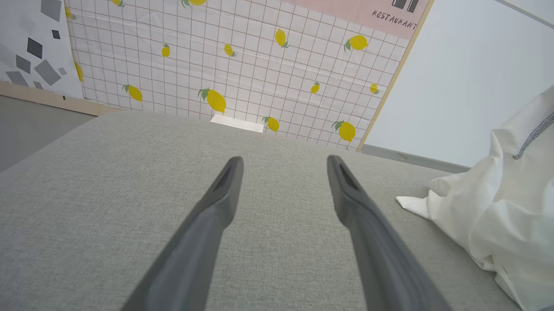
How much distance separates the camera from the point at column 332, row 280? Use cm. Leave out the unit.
19.5
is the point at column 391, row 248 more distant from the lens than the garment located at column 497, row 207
No.
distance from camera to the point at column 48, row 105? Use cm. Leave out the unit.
92.0
